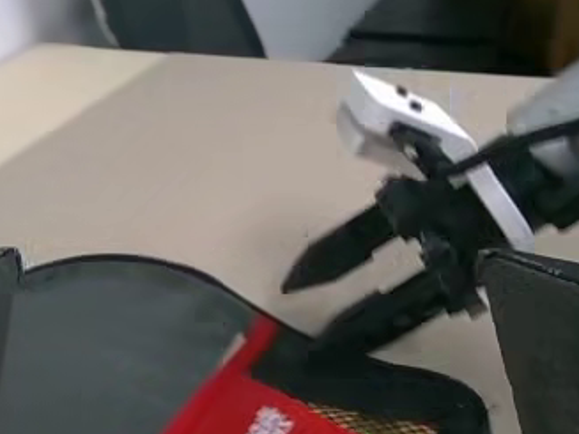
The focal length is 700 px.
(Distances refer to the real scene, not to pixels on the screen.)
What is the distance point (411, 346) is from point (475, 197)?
104 mm

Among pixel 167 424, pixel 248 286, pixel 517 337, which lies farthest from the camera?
pixel 248 286

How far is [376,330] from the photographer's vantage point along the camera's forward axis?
1.088 ft

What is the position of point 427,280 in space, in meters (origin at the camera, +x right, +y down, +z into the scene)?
(0.060, 0.028, 0.314)

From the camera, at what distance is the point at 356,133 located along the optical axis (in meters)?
0.29

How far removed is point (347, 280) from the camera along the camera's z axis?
0.42 m

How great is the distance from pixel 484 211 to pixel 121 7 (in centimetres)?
75.2

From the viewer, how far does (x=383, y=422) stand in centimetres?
30.1

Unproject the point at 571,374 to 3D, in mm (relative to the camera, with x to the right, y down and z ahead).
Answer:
(33, 18, 85)

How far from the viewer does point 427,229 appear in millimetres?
308

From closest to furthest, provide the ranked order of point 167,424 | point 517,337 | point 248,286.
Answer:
point 517,337 → point 167,424 → point 248,286

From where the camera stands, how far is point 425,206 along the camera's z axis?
30.5cm

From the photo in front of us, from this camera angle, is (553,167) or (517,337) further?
(553,167)

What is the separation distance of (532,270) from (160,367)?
26.8 cm

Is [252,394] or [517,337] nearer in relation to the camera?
[517,337]

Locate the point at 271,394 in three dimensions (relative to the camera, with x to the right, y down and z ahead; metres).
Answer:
(-0.008, 0.079, 0.311)

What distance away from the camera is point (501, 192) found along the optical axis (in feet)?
0.98

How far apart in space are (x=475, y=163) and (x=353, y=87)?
59 millimetres

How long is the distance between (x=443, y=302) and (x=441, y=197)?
4.7cm

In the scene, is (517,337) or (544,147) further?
(544,147)

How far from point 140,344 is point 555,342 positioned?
288 millimetres

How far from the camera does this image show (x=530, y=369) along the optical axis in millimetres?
95

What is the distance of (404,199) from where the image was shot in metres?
0.31
